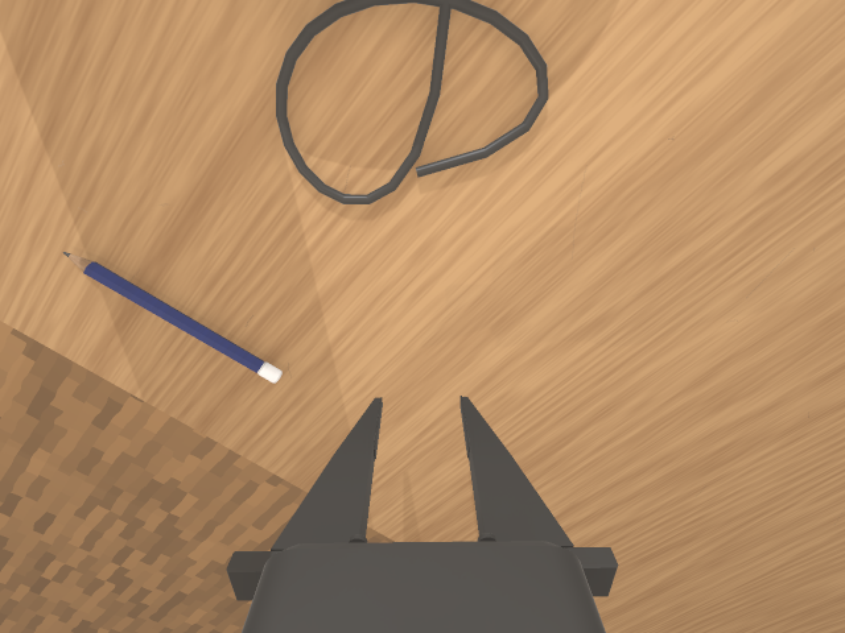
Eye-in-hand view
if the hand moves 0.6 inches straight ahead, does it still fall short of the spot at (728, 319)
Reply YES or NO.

YES

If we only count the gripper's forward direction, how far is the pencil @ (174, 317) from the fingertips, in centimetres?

The pencil @ (174, 317): 2.9 centimetres.

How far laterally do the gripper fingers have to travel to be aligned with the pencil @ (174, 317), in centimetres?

I'd say 12.1 centimetres to the left.

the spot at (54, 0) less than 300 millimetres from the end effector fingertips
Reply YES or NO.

YES

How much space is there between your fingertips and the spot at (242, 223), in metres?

Roughly 0.116 metres.

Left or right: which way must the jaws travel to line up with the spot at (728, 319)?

Right!

